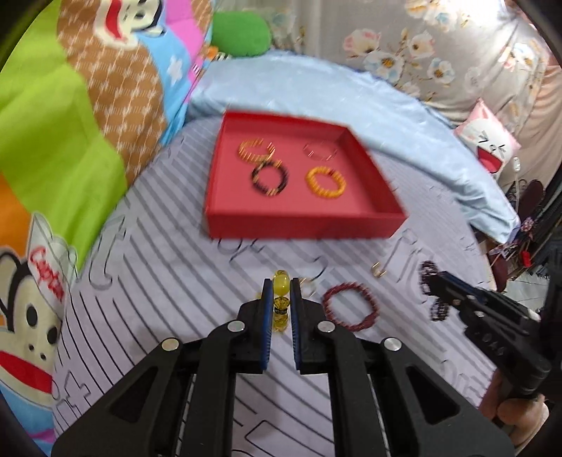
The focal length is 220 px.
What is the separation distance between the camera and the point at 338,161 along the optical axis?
374 mm

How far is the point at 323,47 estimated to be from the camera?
805 millimetres

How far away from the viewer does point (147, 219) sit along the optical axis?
22.8cm

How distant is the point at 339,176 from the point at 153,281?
302mm

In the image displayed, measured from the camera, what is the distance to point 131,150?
0.239m

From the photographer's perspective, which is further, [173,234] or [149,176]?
[149,176]

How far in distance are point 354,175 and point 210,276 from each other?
288 mm

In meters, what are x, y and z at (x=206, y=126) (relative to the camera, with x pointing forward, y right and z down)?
(0.378, -0.147, -0.204)

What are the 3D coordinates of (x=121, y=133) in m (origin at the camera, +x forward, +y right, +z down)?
(0.219, -0.223, -0.133)

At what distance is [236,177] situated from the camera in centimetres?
29.7

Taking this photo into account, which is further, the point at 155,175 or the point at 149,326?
the point at 155,175

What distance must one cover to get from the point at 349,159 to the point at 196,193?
0.277 m

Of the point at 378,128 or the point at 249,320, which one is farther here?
the point at 378,128

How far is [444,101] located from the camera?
0.828 metres

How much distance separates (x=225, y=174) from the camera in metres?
0.297

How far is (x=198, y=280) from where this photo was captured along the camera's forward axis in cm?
20.2

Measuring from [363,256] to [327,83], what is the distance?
0.661 m
